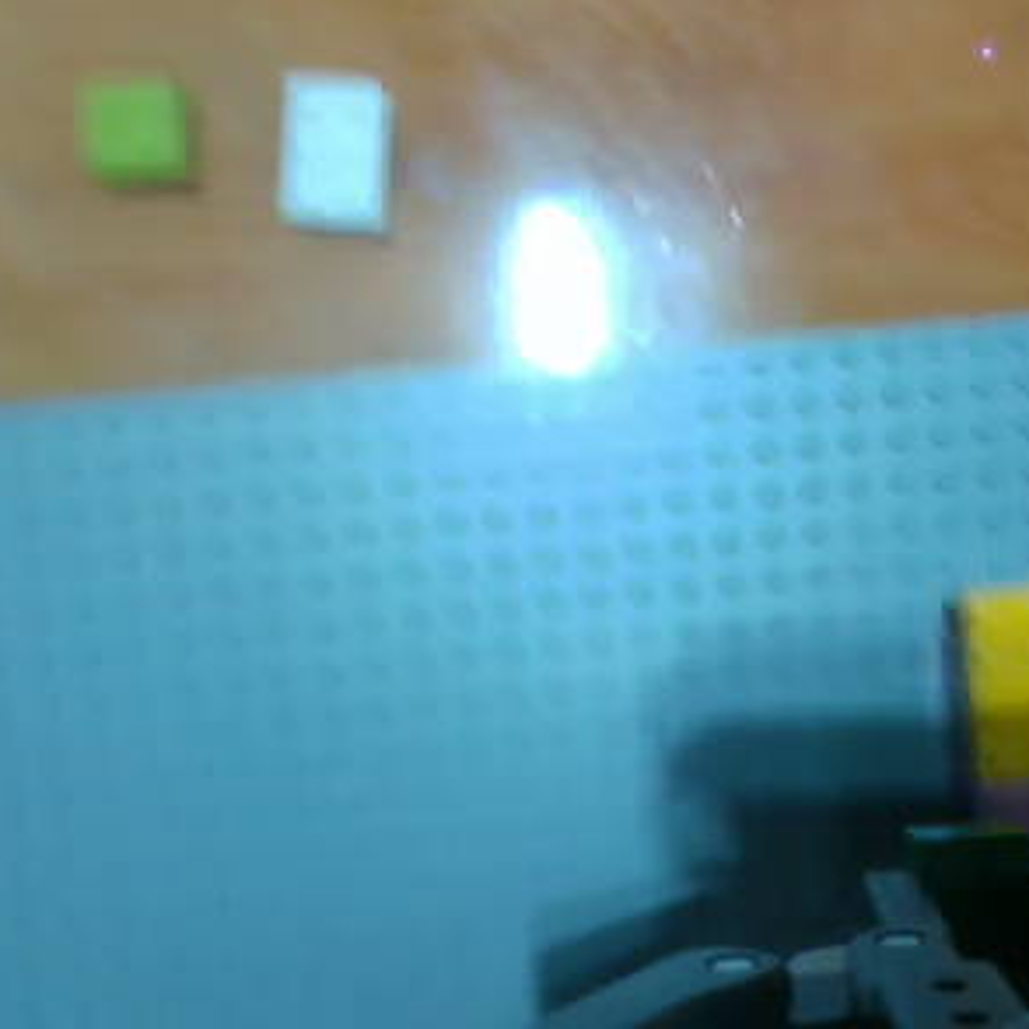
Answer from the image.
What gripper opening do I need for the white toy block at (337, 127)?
1.8 cm

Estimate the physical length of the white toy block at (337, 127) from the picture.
2.6 cm

